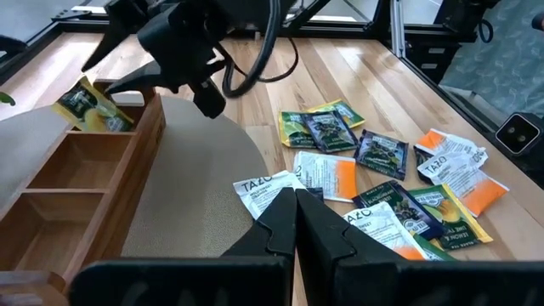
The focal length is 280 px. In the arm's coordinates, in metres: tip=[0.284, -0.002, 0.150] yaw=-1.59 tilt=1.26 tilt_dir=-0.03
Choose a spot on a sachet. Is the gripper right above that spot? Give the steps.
Sachet: at (89, 109)
Going straight down, the gripper lands: below the picture
Gap right in the picture ≈ -0.211 m
Gap up in the picture ≈ 0.191 m
Picture right, in the arm's axes = (cos(yaw), sin(yaw)) = (cos(-1.59), sin(-1.59)) = (-0.019, -1.000)
Picture up, in the arm's axes = (-sin(yaw), cos(yaw)) = (1.000, -0.019)
Move = gap right × picture right + gap up × picture up = -0.211 × (-0.019, -1.000) + 0.191 × (1.000, -0.019) = (0.195, 0.207) m
New position = tip + move = (0.284, -0.002) + (0.195, 0.207) = (0.479, 0.205) m
Length of the move = √(0.195² + 0.207²) = 0.284 m
Lined up (within 0.02 m)? 0.284 ≥ 0.02, so no
